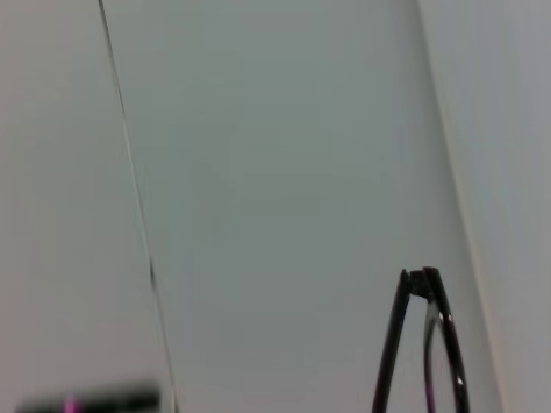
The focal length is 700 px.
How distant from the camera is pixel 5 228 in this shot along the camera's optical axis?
81.4 centimetres

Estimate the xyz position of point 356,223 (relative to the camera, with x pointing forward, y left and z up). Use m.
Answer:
(0.947, -0.108, -0.023)

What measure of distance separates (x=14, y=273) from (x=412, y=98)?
1.834ft

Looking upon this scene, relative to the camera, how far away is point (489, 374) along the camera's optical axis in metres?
0.988

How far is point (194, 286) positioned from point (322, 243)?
0.179 m

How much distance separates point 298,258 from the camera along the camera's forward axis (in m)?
0.922

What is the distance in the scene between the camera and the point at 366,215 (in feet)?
3.122

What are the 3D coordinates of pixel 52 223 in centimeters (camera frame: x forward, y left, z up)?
(83.0, 26.4, -2.1)

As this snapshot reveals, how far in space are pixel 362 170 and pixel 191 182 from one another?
234mm

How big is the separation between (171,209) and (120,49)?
207mm

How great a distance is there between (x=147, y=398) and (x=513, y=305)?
1.578 ft

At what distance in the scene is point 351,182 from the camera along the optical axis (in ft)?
3.106

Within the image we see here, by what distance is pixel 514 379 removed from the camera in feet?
3.164

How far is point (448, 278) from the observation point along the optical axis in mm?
980

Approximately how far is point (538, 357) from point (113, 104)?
2.022 feet

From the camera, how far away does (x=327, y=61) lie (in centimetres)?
93.2

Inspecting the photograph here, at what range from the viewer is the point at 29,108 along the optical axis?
32.38 inches

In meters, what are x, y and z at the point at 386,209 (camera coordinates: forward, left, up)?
(0.960, -0.150, -0.005)
